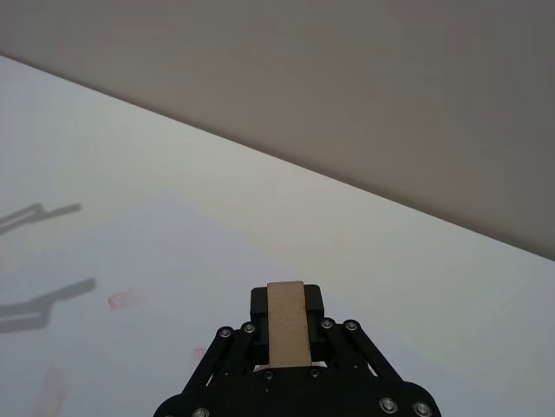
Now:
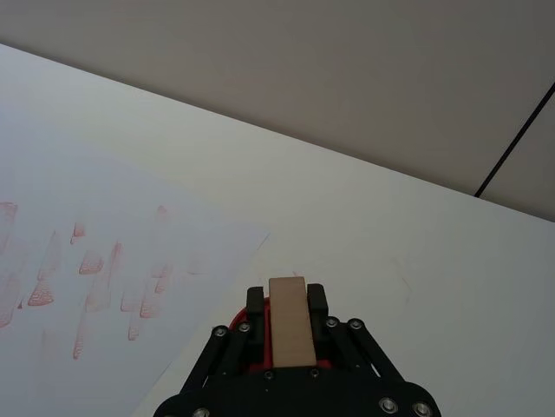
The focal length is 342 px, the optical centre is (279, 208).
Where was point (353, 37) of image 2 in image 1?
out of view
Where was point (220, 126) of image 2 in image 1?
[407, 233]
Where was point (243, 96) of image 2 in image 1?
[431, 192]
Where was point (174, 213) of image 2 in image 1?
hidden
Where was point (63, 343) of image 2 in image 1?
out of view
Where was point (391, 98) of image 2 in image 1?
out of view
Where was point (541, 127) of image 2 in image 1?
out of view
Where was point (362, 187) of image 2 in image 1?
out of view
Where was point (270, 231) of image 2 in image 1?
out of view
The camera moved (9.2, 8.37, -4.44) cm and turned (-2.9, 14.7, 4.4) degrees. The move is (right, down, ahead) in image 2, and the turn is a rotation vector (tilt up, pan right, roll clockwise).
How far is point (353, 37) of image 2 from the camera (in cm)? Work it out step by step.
Match in image 1: out of view, so can't triangulate
Estimated depth ≈ 31.2 cm
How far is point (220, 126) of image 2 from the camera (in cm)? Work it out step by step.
Match in image 1: (407, 233)
Lens distortion: small
With the camera's turn undone = (407, 233) rotated by (2.9, -14.7, -4.4) degrees = (315, 209)
Parallax in x = 315 − 220 = 95 px
Pixels from centre = 315 − 279 = 36 px
Depth = (focal length × move right − pixels from centre × move ahead) ÷ parallax = (342 × 9.2 − 36 × (-4.44)) ÷ 95 = (3146.4 − (-159.84)) ÷ 95 = 3306.24 ÷ 95 = 34.8 cm
